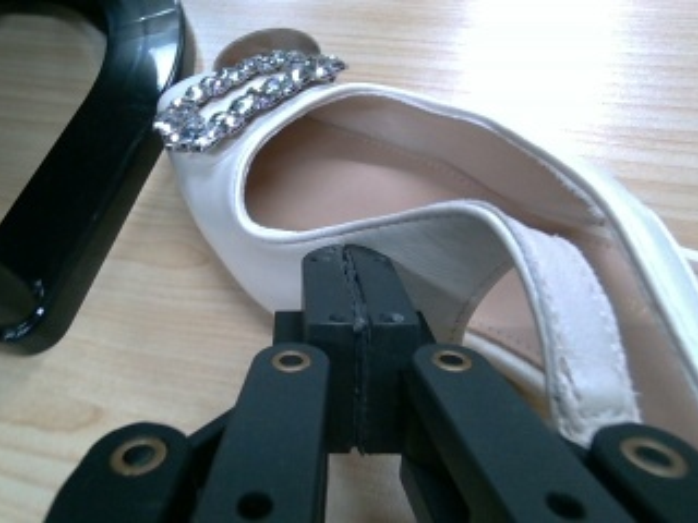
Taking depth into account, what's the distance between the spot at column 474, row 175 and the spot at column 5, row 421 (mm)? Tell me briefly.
Around 162 millimeters.
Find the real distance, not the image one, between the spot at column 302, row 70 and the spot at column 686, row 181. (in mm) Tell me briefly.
Roughly 131 millimeters.
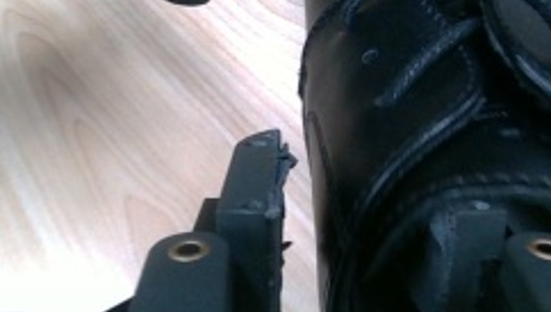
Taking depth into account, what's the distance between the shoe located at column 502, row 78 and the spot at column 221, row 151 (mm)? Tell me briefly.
Around 152 millimeters.
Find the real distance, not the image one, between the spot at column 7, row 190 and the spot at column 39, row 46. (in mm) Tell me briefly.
Roughly 88 millimeters.
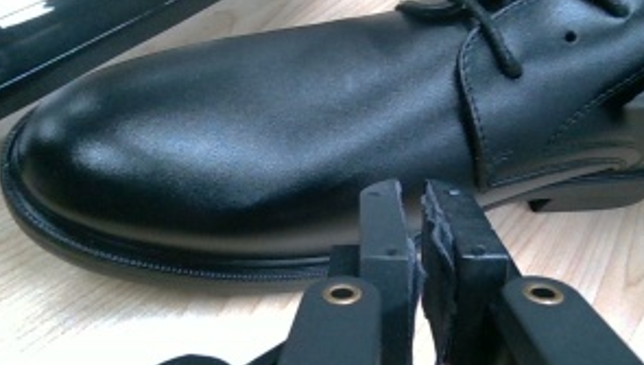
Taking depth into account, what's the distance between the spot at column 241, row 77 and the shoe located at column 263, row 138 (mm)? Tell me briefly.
Around 23 millimeters.
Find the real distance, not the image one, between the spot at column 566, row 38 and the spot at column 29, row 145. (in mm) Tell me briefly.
Roughly 159 millimeters.
